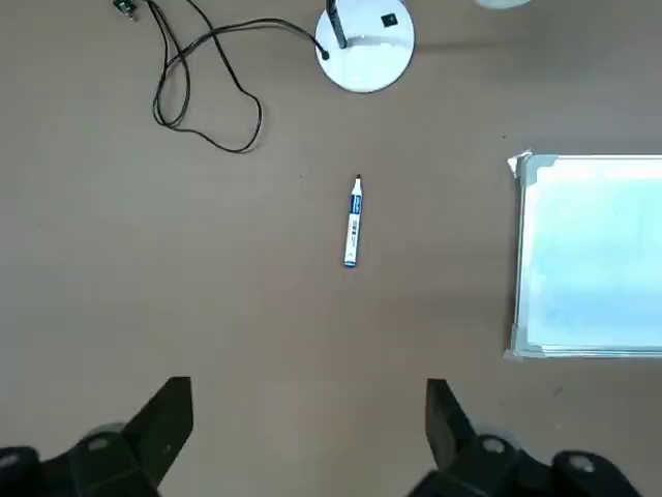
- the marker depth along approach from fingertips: 17 inches
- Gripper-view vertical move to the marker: up
